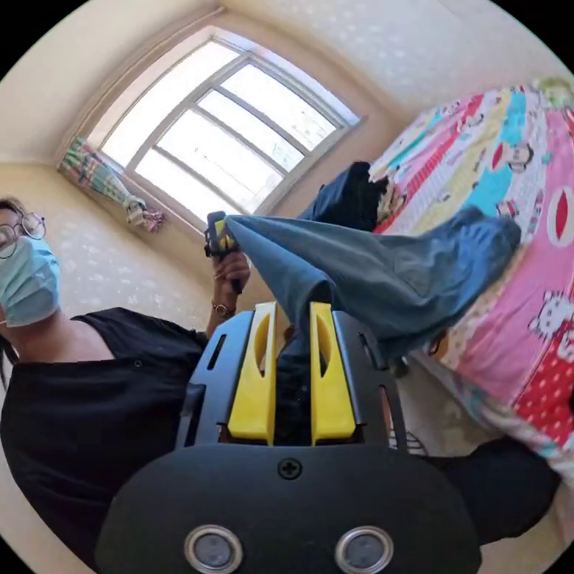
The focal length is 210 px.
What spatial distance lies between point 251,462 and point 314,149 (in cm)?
208.9

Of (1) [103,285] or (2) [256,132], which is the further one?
(2) [256,132]

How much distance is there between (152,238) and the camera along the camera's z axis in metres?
1.45

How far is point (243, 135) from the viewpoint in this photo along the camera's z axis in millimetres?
1541

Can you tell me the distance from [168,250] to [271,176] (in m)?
1.07

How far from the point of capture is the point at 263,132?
61.61 inches

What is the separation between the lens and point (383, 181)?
72.5 cm

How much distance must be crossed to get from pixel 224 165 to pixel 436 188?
1.65 metres

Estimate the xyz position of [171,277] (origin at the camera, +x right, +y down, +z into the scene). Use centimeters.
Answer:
(-78.4, -8.2, 128.0)

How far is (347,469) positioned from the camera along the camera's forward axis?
0.04 meters

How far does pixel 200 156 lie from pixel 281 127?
2.451ft

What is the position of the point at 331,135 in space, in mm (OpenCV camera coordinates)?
(408, -1413, 1634)

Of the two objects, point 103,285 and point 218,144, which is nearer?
point 103,285

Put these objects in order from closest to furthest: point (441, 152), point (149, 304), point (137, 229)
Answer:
1. point (441, 152)
2. point (149, 304)
3. point (137, 229)

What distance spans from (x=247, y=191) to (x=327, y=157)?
0.72 m

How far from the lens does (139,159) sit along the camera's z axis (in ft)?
4.58

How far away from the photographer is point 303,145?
1.64 m

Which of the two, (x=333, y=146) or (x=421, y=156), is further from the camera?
(x=333, y=146)

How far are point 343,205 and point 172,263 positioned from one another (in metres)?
1.32

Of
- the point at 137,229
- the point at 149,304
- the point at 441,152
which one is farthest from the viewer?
the point at 137,229

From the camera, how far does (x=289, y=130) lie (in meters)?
1.60

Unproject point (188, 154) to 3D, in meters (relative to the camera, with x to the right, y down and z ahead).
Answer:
(-0.853, -1.178, 1.506)

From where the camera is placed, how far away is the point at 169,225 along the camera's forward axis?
147.1cm
